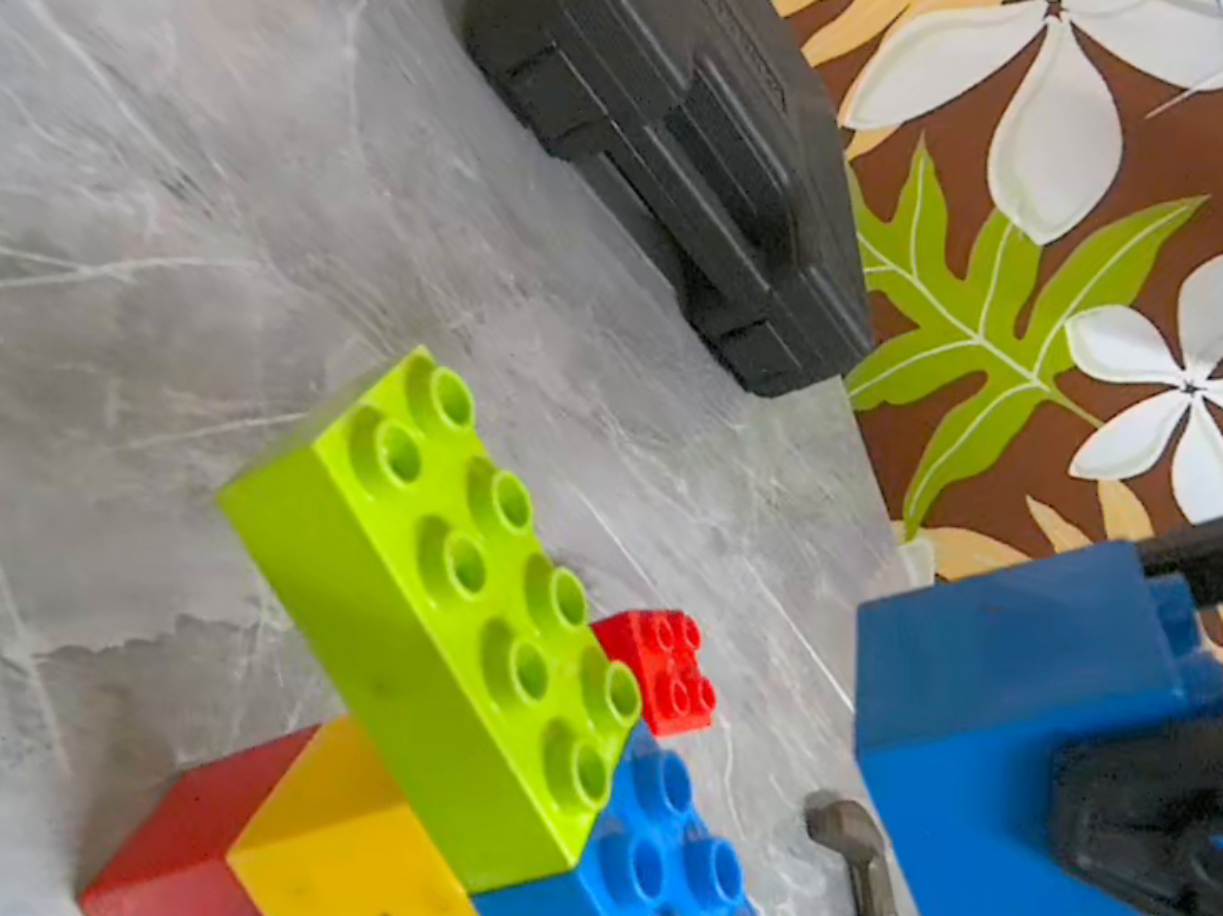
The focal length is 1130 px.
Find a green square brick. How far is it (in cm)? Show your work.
Position in the image: (387, 526)
Opposite edges: (322, 413), (589, 833)
Span in the image = √((589 − 322)² + (833 − 413)²) = 498 px
True span ≈ 6.4 cm
Depth = focal length × true span / span in the image = 1130 × 6.4 / 498 = 14.5 cm
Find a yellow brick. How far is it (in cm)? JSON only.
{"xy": [342, 868], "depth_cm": 16.4}
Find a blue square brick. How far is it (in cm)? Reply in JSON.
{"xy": [1057, 652], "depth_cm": 14.0}
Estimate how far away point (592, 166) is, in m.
0.471
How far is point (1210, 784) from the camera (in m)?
0.123
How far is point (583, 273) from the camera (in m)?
0.439
